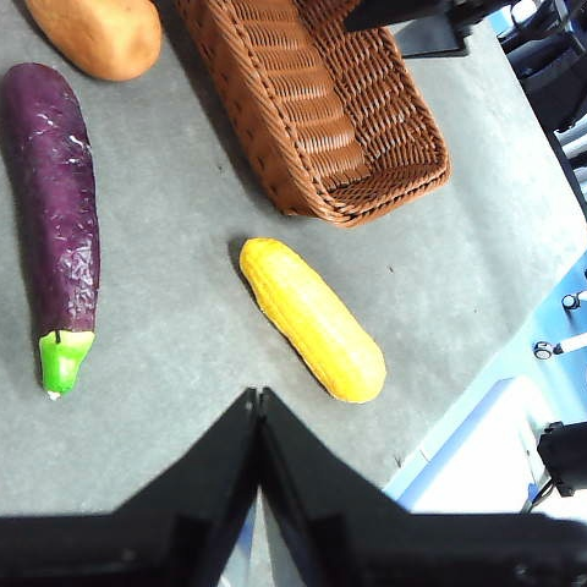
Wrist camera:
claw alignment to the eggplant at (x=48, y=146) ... 10.0 centimetres to the left, then 4.5 centimetres up
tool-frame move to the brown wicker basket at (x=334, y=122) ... 6.6 centimetres to the right, then 4.2 centimetres up, then 38.6 centimetres forward
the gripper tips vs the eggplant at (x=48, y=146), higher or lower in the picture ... lower
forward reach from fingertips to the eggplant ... 15.9 centimetres
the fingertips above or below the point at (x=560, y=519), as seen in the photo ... above
